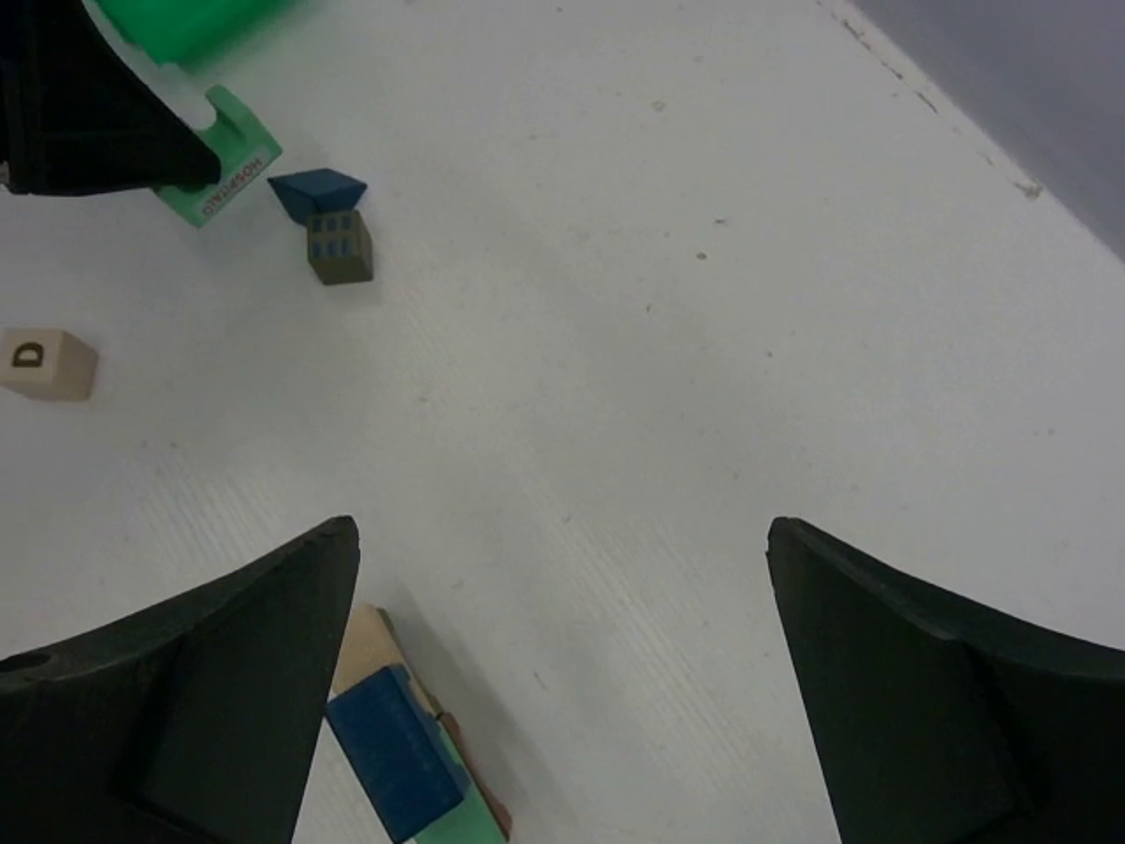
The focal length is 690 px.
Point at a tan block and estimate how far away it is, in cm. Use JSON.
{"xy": [48, 364], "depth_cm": 33.7}
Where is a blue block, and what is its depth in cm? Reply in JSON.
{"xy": [415, 783], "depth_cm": 25.7}
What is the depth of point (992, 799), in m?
0.072
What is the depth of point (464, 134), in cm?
40.1
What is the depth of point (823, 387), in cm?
36.4
